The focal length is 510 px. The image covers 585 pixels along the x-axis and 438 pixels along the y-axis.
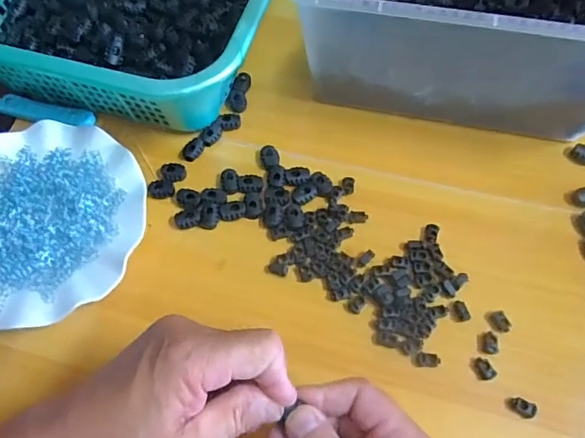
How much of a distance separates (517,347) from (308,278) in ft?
0.53

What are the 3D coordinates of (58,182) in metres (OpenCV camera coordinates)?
(-0.200, -0.032, 0.421)

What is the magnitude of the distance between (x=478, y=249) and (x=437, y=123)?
0.13m

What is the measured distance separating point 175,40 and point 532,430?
0.41 metres

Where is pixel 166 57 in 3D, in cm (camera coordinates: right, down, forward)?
(-11.1, -14.2, 43.2)

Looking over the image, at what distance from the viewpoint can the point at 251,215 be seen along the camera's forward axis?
0.43 meters

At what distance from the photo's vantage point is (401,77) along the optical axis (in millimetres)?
441

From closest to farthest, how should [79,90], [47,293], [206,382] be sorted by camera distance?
[206,382] < [47,293] < [79,90]

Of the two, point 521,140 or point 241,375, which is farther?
point 521,140

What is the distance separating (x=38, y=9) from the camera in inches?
18.97

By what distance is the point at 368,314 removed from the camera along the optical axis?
1.304 feet

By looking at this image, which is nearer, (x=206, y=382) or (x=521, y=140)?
(x=206, y=382)

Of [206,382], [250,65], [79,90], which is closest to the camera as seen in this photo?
[206,382]

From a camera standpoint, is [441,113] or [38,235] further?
[441,113]

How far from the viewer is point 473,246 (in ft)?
1.40

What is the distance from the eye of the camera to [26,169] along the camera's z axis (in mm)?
422

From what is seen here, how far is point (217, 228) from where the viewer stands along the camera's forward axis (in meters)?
0.43

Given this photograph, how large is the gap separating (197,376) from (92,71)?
0.925 ft

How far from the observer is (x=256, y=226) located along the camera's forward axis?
42.9 centimetres

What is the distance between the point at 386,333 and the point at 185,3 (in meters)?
0.34

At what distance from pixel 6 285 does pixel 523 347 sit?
39.7 cm

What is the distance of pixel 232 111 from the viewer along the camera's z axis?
0.48 meters

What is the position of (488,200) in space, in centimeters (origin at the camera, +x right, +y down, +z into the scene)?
(16.5, -1.7, 44.5)
